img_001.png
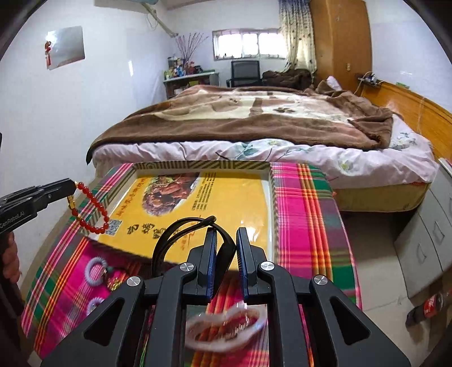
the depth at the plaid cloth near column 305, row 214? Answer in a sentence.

In this image, the depth of the plaid cloth near column 305, row 214 is roughly 0.272 metres.

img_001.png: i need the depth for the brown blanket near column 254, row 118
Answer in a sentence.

The depth of the brown blanket near column 254, row 118 is 0.790 metres.

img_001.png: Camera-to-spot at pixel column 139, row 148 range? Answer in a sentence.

The camera is separated from the spot at pixel column 139, row 148 by 0.650 metres.

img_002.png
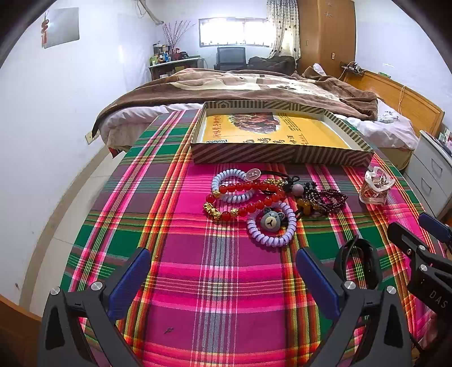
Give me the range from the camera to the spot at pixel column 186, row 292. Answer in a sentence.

From the viewpoint of this photo, the spot at pixel column 186, row 292 is 0.128 metres away.

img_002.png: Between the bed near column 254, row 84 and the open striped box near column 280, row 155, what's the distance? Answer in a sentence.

The bed near column 254, row 84 and the open striped box near column 280, row 155 sit about 0.960 metres from each other.

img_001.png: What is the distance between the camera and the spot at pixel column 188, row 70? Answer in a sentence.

The camera is separated from the spot at pixel column 188, row 70 by 2.194 metres.

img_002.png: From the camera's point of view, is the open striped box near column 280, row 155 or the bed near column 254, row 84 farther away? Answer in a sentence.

Looking at the bed near column 254, row 84 and the open striped box near column 280, row 155, the one further back is the bed.

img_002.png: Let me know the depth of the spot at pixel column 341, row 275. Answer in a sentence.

The z-distance from the camera to the spot at pixel column 341, row 275 is 0.116 metres.

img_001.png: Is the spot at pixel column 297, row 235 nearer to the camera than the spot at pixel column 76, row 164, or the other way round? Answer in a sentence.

Looking at the spot at pixel column 76, row 164 and the spot at pixel column 297, row 235, what sits nearer the lens is the spot at pixel column 297, row 235.

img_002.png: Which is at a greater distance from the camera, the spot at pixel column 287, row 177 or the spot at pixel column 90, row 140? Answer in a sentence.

Of the two, the spot at pixel column 287, row 177 and the spot at pixel column 90, row 140, the farther is the spot at pixel column 90, row 140.

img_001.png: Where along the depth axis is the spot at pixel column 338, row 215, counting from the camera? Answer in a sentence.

The range from the camera to the spot at pixel column 338, row 215 is 0.261 metres.

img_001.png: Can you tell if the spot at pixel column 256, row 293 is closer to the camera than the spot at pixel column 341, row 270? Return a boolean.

True

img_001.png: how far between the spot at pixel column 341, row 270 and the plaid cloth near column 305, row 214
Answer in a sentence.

The distance of the spot at pixel column 341, row 270 from the plaid cloth near column 305, row 214 is about 0.117 metres.

